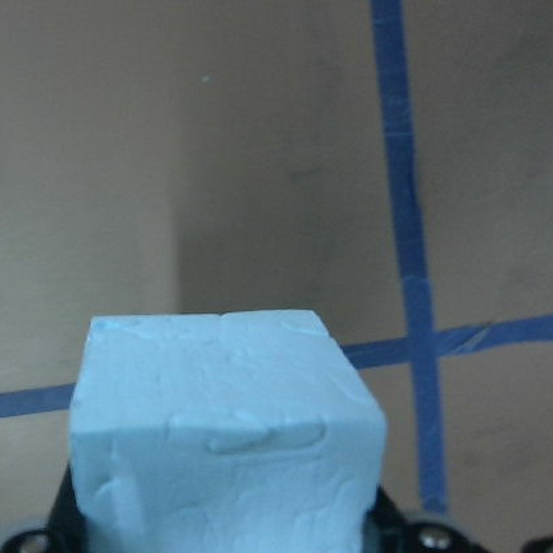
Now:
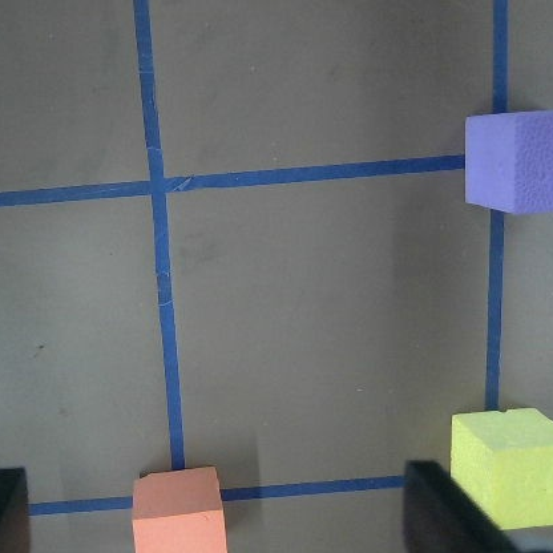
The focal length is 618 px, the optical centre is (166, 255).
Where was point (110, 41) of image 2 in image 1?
[328, 77]
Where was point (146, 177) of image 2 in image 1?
[401, 332]
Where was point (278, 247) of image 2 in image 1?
out of view
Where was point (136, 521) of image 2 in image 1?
out of view
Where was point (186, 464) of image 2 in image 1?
out of view
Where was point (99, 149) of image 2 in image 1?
[305, 286]
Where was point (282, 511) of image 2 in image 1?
out of view
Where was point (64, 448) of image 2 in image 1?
out of view
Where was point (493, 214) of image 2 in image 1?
out of view
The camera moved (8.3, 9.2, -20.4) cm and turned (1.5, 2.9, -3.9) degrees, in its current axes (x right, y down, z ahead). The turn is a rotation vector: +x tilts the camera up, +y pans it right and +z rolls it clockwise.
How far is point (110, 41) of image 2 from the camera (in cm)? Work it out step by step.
In image 1: (328, 77)
Lens distortion: small
With the camera's turn undone = (328, 77) rotated by (-1.5, -2.9, 3.9) degrees = (305, 107)
Disparity in x = 305 - 110 = 195 px
Pixels from centre = 305 - 166 = 139 px
Depth = (focal length * move right - pixels from centre * move ahead) / disparity = (618 * 8.3 - 139 * (-20.4)) / 195 = (5129.4 - (-2835.6)) / 195 = 7965 / 195 = 40.8 cm
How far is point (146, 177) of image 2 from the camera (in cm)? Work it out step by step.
In image 1: (401, 332)
Lens distortion: small
With the camera's turn undone = (401, 332) rotated by (-1.5, -2.9, 3.9) degrees = (361, 362)
Disparity in x = 361 - 146 = 215 px
Pixels from centre = 361 - 166 = 195 px
Depth = (focal length * move right - pixels from centre * move ahead) / disparity = (618 * 8.3 - 195 * (-20.4)) / 215 = (5129.4 - (-3978)) / 215 = 9107.4 / 215 = 42.4 cm
